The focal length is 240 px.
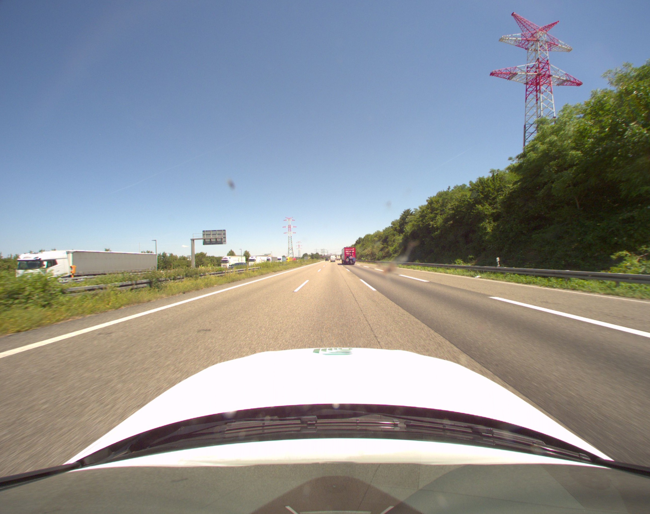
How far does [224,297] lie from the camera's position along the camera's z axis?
399 inches

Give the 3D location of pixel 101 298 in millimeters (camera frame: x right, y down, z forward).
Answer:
(-7473, 1390, 7959)

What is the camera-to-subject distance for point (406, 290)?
35.5ft

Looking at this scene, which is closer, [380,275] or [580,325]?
[580,325]

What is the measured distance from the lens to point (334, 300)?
875cm

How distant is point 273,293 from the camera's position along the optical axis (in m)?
10.9

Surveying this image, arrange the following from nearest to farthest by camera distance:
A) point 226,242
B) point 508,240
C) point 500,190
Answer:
point 508,240, point 500,190, point 226,242

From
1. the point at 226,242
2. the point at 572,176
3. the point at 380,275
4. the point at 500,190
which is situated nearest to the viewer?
the point at 572,176

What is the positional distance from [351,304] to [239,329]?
3756 millimetres

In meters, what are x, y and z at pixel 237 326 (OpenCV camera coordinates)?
(-2.08, 1.59, 5.51)

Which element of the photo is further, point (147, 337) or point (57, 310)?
point (57, 310)

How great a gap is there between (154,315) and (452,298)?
374 inches

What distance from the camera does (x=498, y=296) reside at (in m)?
8.91

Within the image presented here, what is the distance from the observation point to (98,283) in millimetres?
8661

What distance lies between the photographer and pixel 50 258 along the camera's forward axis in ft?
87.2

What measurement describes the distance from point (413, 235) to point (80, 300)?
144ft

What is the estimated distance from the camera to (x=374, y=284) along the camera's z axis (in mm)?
13477

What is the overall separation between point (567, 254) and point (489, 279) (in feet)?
17.4

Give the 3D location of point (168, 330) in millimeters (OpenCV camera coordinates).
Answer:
(-3538, 1615, 5328)

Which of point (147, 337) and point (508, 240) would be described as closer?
point (147, 337)

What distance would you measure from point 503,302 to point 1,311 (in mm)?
13453

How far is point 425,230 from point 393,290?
97.8 feet

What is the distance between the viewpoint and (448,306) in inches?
287
